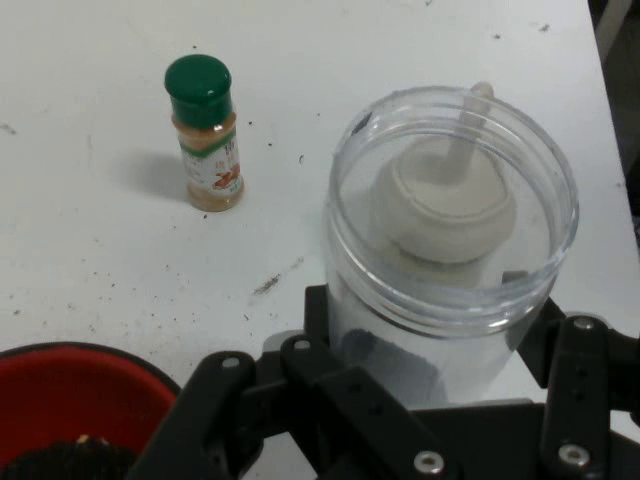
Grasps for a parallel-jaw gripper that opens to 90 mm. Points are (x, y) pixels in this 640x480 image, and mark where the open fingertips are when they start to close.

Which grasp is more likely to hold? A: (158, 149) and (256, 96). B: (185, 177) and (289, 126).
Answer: A

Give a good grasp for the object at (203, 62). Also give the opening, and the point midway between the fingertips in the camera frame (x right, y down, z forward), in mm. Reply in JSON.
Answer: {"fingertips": [[151, 121], [253, 110]], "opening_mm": 59, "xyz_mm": [-68, -72, 355]}

